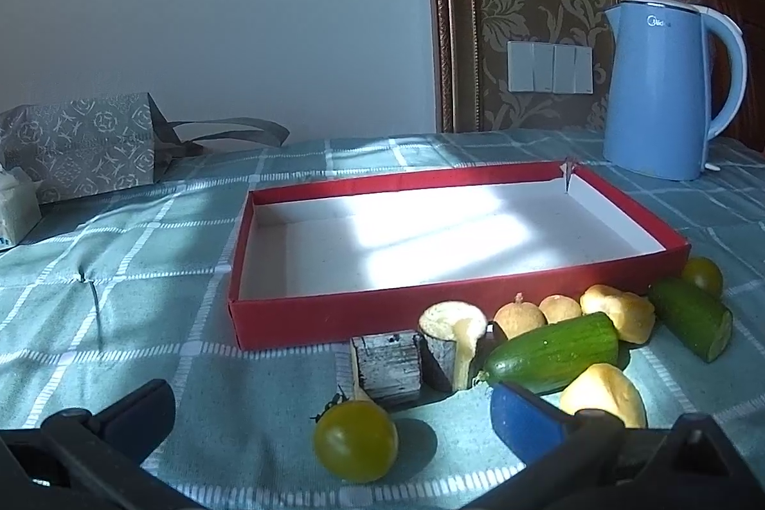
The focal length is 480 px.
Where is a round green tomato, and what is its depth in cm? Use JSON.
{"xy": [353, 437], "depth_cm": 17.9}
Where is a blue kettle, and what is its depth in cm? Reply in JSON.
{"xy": [661, 124], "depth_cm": 47.8}
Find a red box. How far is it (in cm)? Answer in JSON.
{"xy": [332, 260], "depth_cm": 35.6}
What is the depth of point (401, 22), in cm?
73.9
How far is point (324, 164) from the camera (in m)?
0.59
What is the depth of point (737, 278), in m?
0.29
